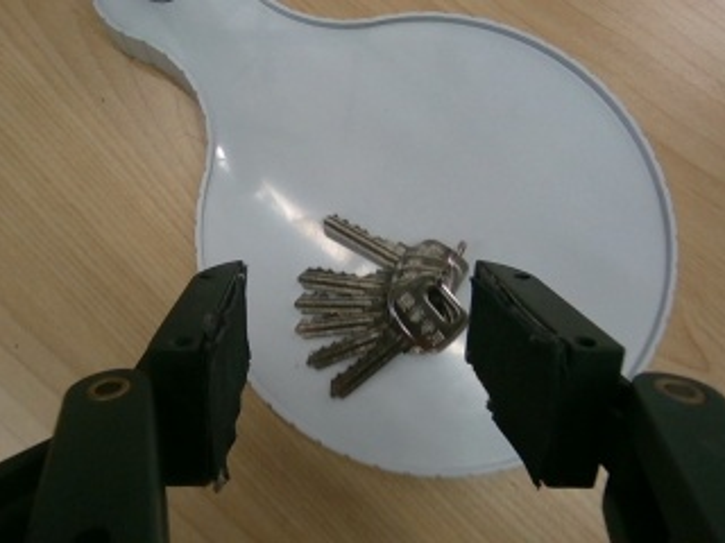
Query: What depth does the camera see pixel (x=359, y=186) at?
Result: 18.4 centimetres
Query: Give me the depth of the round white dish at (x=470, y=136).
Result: 19.1 centimetres
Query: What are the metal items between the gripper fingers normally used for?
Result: Opening and locking locks.
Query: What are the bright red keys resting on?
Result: The keys are silver, not red, and they rest on a pale, rounded board with a raised rim.
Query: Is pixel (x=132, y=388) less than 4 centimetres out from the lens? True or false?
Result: False
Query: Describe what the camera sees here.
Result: A bunch of metal keys lies fanned out on a pale, rounded board with a handle-like extension. The board sits on a light wood-grain surface. Two black gripper fingers reach in from the lower left and lower right.
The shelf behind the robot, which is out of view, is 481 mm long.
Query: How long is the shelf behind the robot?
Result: 481 mm.
